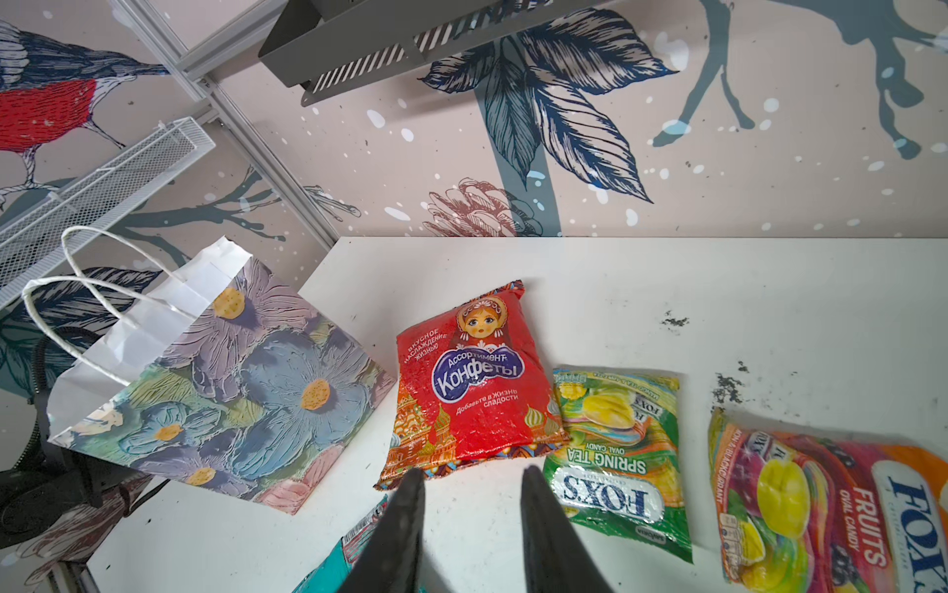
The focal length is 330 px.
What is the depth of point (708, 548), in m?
0.28
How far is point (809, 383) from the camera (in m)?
0.33
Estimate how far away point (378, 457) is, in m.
0.45
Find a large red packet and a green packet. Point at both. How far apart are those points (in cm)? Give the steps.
Large red packet: pixel (479, 410), depth ≈ 37.5 cm
Green packet: pixel (613, 476), depth ≈ 31.5 cm
Difference in the image plane ≈ 13.2 cm
Depth difference = 37.5 - 31.5 = 6.0 cm
Total distance = √(difference in the image plane² + depth difference²) = √(13.2² + 6.0²) = 14.5 cm
